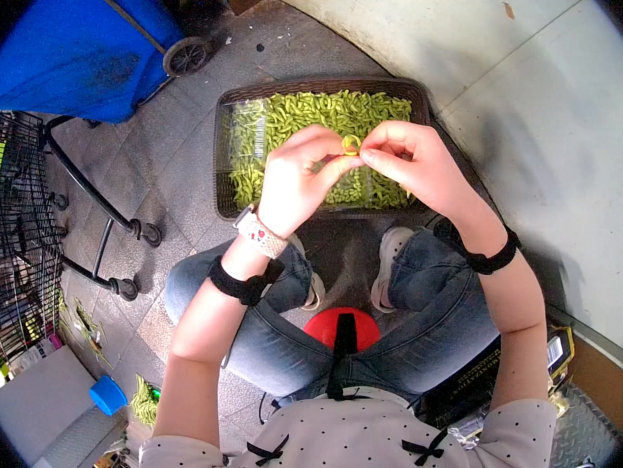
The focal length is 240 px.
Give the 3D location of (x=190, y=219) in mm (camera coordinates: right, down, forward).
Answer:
(-428, -54, 773)

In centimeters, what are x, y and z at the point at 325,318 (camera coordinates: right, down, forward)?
(4.5, 27.9, 76.0)

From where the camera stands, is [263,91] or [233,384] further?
[233,384]

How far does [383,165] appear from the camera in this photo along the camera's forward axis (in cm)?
18.8

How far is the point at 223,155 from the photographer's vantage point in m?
0.655

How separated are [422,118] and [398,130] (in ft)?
1.949

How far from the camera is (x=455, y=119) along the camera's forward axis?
57.6cm

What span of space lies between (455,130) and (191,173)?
911 mm

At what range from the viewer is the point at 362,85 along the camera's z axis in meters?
0.622

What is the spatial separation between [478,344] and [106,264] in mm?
1452

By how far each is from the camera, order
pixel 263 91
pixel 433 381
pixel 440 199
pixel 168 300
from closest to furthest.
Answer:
pixel 440 199 → pixel 168 300 → pixel 433 381 → pixel 263 91

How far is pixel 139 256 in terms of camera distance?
0.830 m

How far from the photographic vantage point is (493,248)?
18.9cm

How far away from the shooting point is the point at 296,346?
391 mm

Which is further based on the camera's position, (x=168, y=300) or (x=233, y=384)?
(x=233, y=384)

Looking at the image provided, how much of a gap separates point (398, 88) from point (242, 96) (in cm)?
48.4

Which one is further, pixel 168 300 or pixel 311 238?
pixel 311 238

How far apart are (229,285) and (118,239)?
1.016m

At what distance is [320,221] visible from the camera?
69.0 cm

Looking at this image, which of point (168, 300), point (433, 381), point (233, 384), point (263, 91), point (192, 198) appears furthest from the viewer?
point (233, 384)

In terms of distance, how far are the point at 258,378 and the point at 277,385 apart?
5.3cm

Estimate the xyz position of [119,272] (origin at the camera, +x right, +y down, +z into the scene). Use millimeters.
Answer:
(-931, 181, 868)

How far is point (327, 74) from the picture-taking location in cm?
67.6
